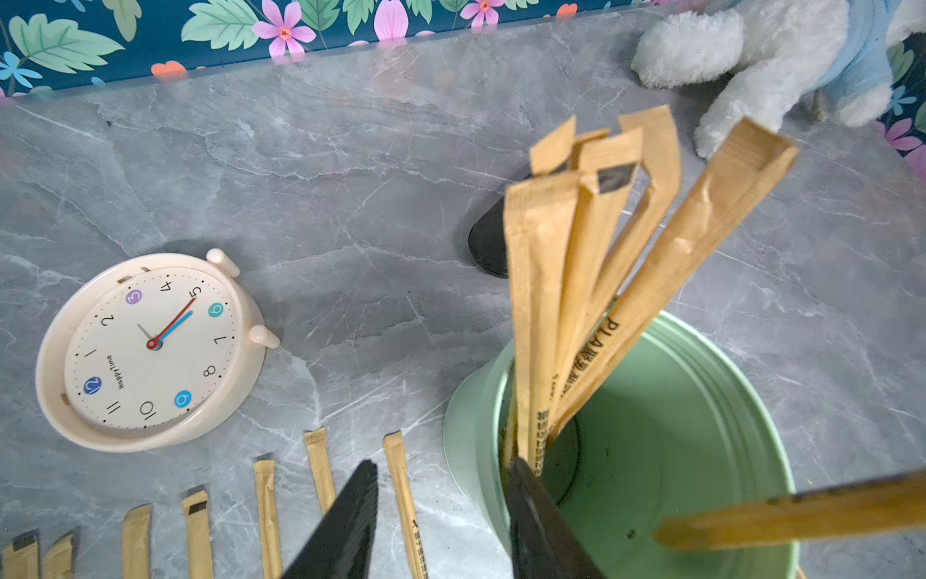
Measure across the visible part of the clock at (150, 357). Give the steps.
Actual span ≈ 13.0 cm
Edge pixels: (102, 272), (195, 437)
Apparent span = √((195 − 102)² + (437 − 272)²) = 189 px
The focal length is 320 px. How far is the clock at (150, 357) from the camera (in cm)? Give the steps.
Distance = focal length × actual span ÷ apparent span = 320 × 13.0 ÷ 189 = 22.0 cm
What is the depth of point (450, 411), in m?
0.25
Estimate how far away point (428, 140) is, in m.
0.34
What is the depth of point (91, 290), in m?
0.23
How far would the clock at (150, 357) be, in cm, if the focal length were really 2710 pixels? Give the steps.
Distance = focal length × actual span ÷ apparent span = 2710 × 13.0 ÷ 189 = 186.4 cm
